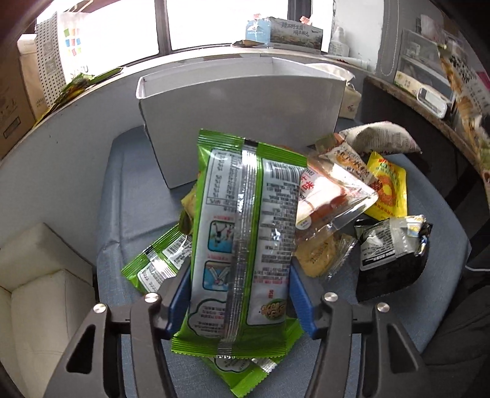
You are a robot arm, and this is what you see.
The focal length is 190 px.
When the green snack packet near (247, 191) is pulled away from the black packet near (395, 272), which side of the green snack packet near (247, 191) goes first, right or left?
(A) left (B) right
A
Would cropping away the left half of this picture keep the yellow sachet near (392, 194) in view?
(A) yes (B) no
A
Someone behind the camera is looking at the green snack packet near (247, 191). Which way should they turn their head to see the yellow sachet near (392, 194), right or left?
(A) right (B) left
A
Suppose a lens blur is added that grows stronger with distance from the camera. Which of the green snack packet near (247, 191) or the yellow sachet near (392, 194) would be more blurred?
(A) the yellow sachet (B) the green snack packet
A
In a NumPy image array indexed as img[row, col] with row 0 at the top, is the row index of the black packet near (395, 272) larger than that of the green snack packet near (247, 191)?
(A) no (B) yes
B
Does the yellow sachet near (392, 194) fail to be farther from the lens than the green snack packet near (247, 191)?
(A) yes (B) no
B
